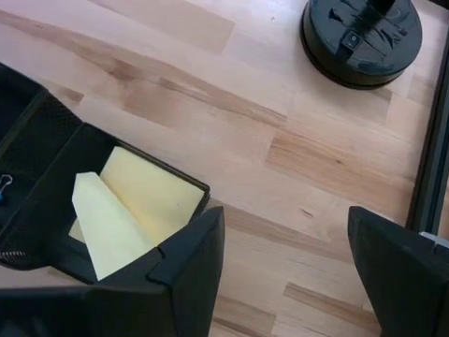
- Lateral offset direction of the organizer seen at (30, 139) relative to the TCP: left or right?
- left
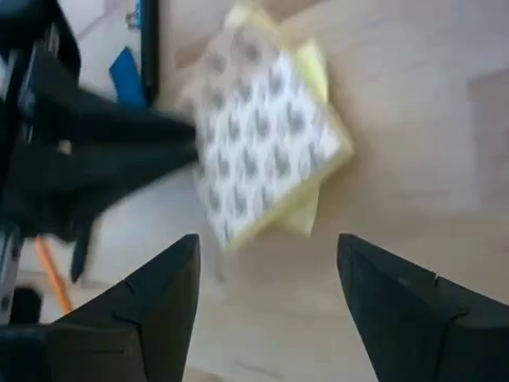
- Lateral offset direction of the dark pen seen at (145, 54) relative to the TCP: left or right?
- left
